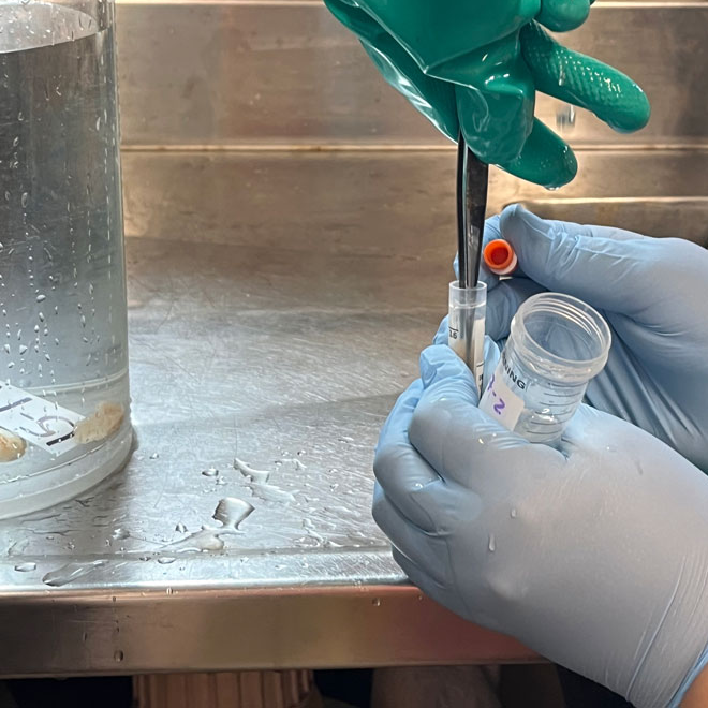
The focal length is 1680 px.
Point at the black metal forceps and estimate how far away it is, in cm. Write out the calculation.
Position in the image: (469, 255)
Endpoints: (460, 133), (477, 386)
Apparent size = √((477 - 460)² + (386 - 133)²) = 254 px
Physical size ≈ 10.5 cm
Distance from the camera = focal length · physical size / apparent size = 1680 · 10.5 / 254 = 69.4 cm
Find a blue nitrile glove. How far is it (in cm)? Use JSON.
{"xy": [682, 344], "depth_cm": 77.1}
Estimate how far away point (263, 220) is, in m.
1.078
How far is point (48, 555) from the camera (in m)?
0.703
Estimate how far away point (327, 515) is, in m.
0.746
